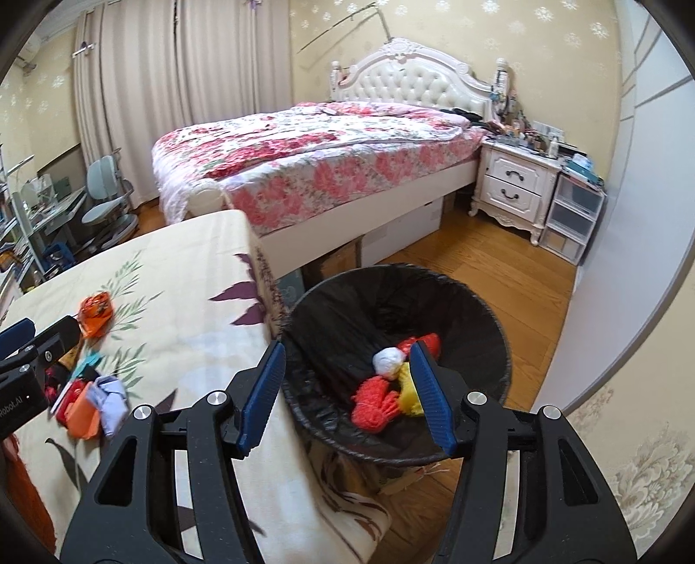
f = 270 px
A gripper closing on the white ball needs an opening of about 3.9 cm.
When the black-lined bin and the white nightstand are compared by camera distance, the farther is the white nightstand.
